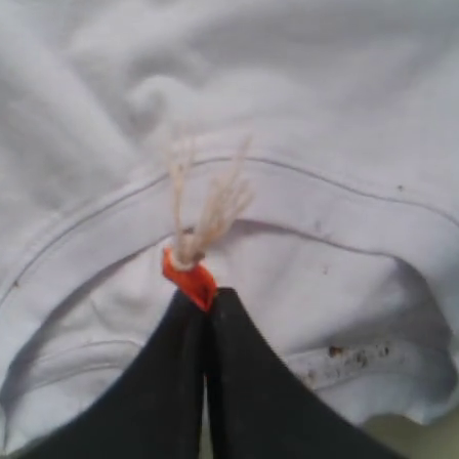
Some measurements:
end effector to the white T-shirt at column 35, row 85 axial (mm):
70
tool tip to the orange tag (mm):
11
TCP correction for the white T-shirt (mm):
left 58; up 45
